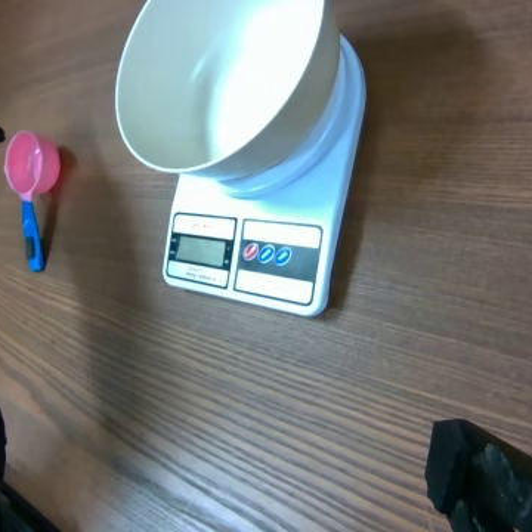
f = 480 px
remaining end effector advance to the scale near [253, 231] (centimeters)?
26.5
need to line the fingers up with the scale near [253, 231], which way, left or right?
right
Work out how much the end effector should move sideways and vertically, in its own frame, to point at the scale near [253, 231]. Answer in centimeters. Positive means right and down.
2.0, 5.5
